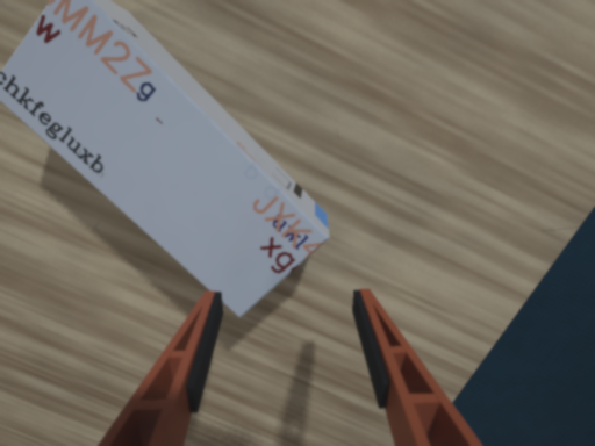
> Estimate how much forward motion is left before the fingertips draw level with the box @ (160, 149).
Approx. 20 millimeters
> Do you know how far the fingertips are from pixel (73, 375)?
Approx. 145 millimeters
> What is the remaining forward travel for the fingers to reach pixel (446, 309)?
Approx. 38 millimeters
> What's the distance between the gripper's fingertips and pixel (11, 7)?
Approx. 159 millimeters
